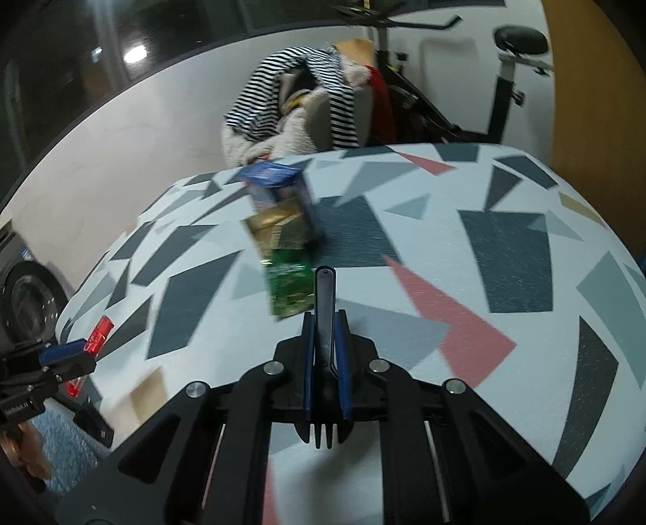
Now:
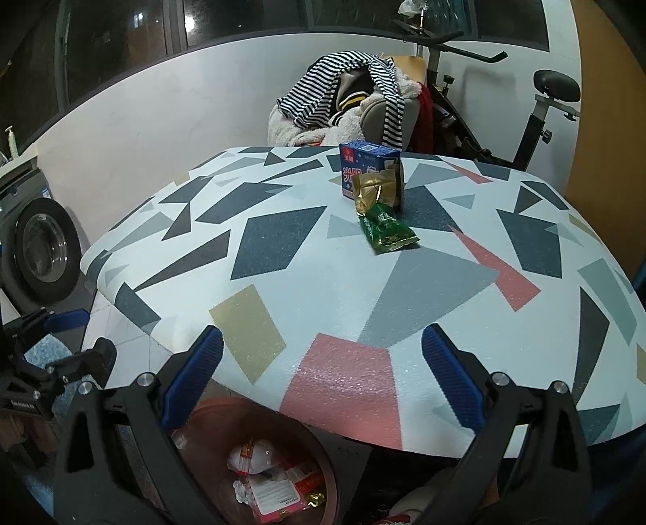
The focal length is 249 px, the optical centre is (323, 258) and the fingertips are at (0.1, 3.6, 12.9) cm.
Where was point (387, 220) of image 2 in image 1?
[287, 272]
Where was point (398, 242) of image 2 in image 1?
[304, 299]
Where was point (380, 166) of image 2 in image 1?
[274, 198]
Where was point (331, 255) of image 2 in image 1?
[229, 325]
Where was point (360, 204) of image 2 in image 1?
[260, 252]
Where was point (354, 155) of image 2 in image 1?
[253, 186]
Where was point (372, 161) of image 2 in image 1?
[263, 193]
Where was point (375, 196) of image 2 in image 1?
[270, 242]
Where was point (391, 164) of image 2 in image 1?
[290, 191]
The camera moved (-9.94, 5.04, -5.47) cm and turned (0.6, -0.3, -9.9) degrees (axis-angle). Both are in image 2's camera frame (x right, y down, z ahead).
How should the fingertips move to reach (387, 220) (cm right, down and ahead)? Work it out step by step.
In image 1: (287, 272)
Lens distortion: small
Without the rotation = (287, 272) rotated by (-0.6, 0.3, 9.9) degrees = (286, 268)
Disparity in x = 286 − 387 = -101 px
Pixels from centre = 286 − 323 = -37 px
Depth = (focal length × move right − pixels from centre × move ahead) / disparity = (249 × (-9.94) − (-37) × (-5.47)) / (-101) = (-2475.06 − 202.39) / (-101) = -2677.45 / (-101) = 26.5 cm
Right of the camera ≈ 7.1 cm
Down from the camera ≈ -4.2 cm
From the fingertips = (right, down, depth) − fingertips = (7.1, -4.2, 26.5) − (0.1, 3.6, 12.9) = (7.0, -7.8, 13.6) cm
If I closed now, would that point be between the fingertips? no
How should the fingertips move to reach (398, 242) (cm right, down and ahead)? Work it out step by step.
In image 1: (304, 299)
Lens distortion: small
Without the rotation = (304, 299) rotated by (-0.6, 0.3, 9.9) degrees = (298, 298)
Disparity in x = 298 − 398 = -100 px
Pixels from centre = 298 − 323 = -25 px
Depth = (focal length × move right − pixels from centre × move ahead) / disparity = (249 × (-9.94) − (-25) × (-5.47)) / (-100) = (-2475.06 − 136.75) / (-100) = -2611.81 / (-100) = 26.1 cm
Right of the camera ≈ 8.1 cm
Down from the camera ≈ -1.8 cm
From the fingertips = (right, down, depth) − fingertips = (8.1, -1.8, 26.1) − (0.1, 3.6, 12.9) = (8.0, -5.4, 13.2) cm
If I closed now, would that point be between the fingertips? no
